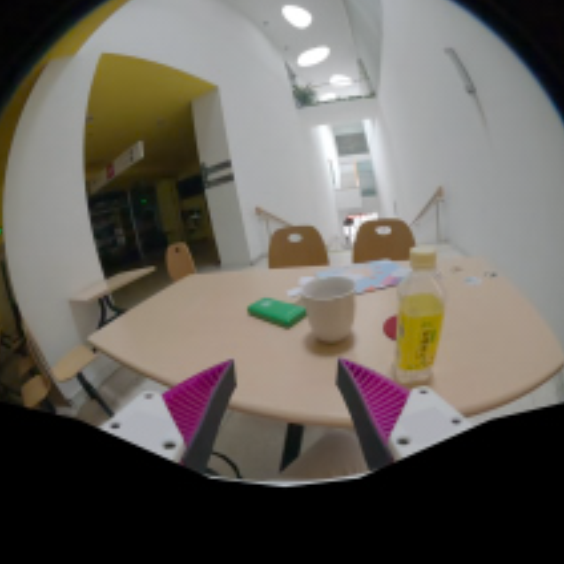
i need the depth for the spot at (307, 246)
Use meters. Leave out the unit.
1.44
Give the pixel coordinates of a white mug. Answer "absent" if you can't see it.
(328, 307)
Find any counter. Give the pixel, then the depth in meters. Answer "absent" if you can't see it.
(214, 331), 0.48m
